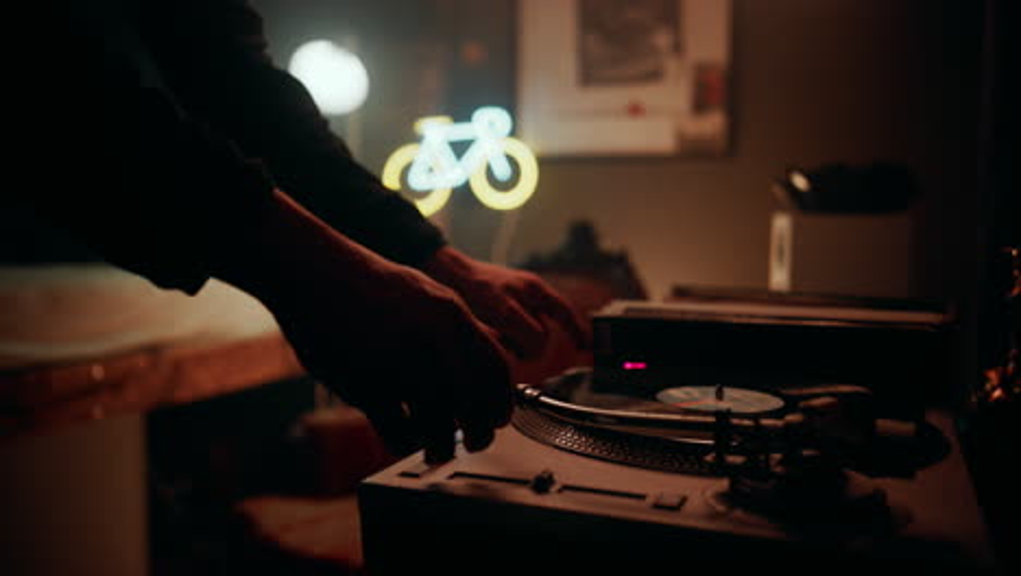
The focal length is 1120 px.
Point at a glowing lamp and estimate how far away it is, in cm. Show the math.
Position in the image: (330, 75)
Edges: (297, 49), (361, 103)
Size in the image = √((361 - 297)² + (103 - 49)²) = 84 px
Real size ≈ 22.9 cm
Distance = focal length × real size / size in the image = 1120 × 22.9 / 84 = 305.3 cm
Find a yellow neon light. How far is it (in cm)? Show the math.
Position in the image: (465, 169)
Edges: (385, 164), (535, 160)
Size in the image = √((535 - 385)² + (164 - 160)²) = 150 px
Real size ≈ 29.7 cm
Distance = focal length × real size / size in the image = 1120 × 29.7 / 150 = 221.8 cm
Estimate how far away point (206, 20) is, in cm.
125.9
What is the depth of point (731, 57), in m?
3.08
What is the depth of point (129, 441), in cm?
296.1
